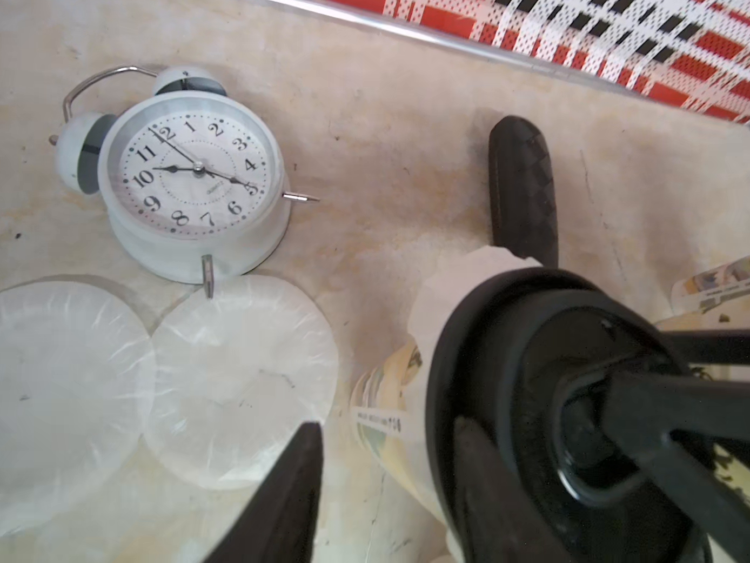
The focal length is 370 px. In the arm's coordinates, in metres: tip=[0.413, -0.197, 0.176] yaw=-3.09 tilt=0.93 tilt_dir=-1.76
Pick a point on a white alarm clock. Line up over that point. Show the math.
White alarm clock: at (183, 165)
Spot straight below the gripper: (307, 423)
Error right in the image ≈ -0.094 m
Error up in the image ≈ 0.140 m
Image right, in the arm's axes = (cos(yaw), sin(yaw)) = (cos(-3.09), sin(-3.09)) = (-0.999, -0.052)
Image up, in the arm's axes = (-sin(yaw), cos(yaw)) = (0.052, -0.999)
Move = error right × image right + error up × image up = -0.094 × (-0.999, -0.052) + 0.140 × (0.052, -0.999) = (0.101, -0.135) m
Goal = tip + move = (0.413, -0.197) + (0.101, -0.135) = (0.514, -0.332) m
Length of the move = √(0.101² + (-0.135)²) = 0.169 m
Already lined up (within 0.02 m)? 0.169 ≥ 0.02, so no
